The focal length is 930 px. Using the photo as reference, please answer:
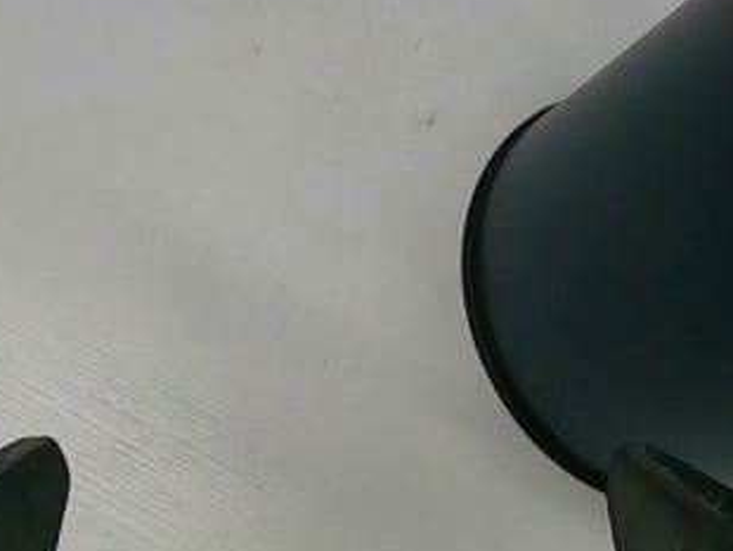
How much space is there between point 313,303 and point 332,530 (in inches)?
4.06

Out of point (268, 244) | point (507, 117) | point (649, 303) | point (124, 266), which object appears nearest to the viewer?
point (649, 303)

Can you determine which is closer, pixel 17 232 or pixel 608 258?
pixel 608 258

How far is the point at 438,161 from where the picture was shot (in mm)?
475

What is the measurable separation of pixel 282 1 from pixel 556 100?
0.157m

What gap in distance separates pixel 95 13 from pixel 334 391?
0.206m

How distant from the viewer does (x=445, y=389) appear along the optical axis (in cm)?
43.7

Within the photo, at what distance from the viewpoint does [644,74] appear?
1.165 ft

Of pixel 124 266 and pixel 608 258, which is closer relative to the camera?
pixel 608 258

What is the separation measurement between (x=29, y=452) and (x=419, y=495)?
30.0cm

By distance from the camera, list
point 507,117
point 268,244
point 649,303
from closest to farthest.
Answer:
point 649,303 → point 268,244 → point 507,117

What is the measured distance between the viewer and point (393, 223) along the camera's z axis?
1.492 feet

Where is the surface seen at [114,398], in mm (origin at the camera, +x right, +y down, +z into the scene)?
(-105, 52, 383)

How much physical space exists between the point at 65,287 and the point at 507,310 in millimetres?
197

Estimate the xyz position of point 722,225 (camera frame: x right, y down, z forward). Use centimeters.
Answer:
(11.7, -1.6, 30.4)

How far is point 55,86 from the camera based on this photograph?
417 millimetres

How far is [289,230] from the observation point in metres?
0.435

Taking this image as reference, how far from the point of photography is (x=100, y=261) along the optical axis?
39.9 cm

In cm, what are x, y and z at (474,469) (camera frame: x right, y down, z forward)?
(5.1, 9.1, 43.0)

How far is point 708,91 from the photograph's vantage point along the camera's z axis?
0.312 m

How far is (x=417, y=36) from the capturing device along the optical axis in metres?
0.494

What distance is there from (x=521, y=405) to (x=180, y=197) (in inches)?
7.32

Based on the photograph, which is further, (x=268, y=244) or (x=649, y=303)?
(x=268, y=244)
